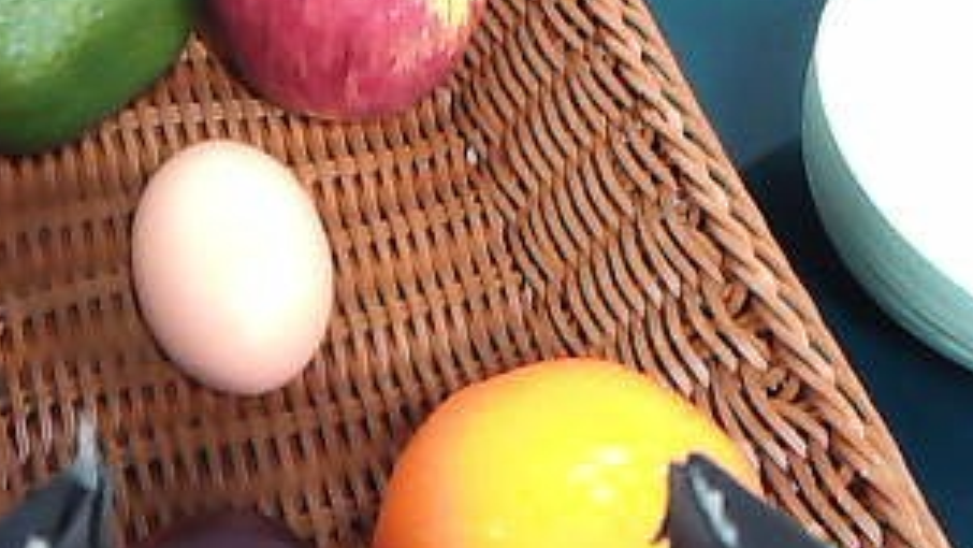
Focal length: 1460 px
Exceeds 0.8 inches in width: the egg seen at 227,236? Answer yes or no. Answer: Yes.
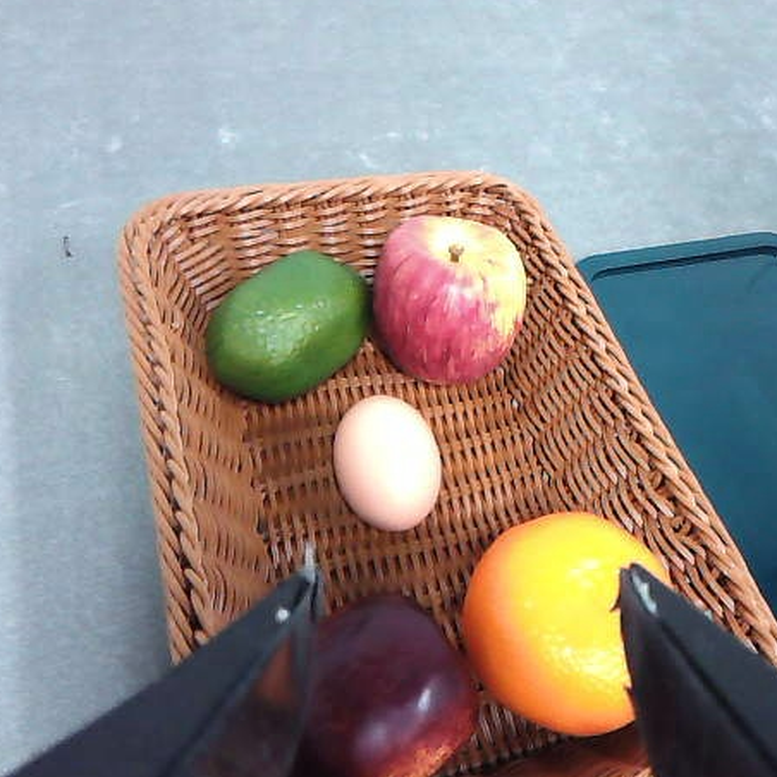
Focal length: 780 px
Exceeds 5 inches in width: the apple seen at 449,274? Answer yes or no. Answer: No.
